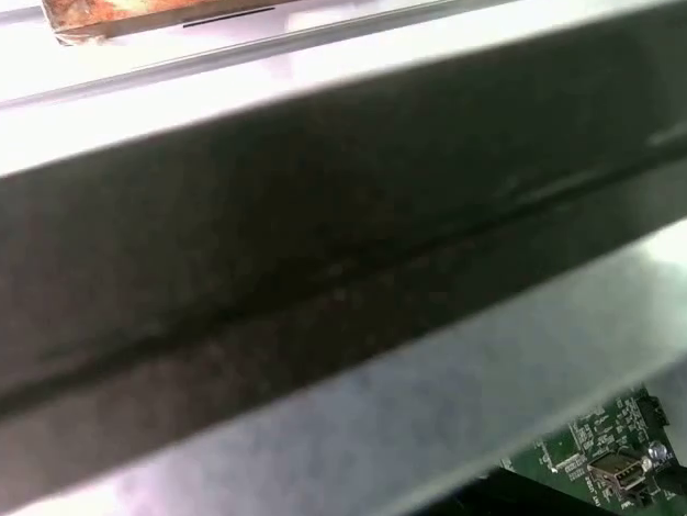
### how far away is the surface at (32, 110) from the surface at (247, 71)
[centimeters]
Roughly 9.2 centimetres.

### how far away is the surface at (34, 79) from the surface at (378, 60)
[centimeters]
Roughly 15.4 centimetres.

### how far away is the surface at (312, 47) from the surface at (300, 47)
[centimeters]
Roughly 0.6 centimetres.

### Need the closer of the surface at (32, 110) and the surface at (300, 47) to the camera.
The surface at (32, 110).

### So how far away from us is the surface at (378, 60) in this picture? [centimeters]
Roughly 21.7 centimetres.

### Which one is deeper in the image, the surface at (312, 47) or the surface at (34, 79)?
The surface at (312, 47).

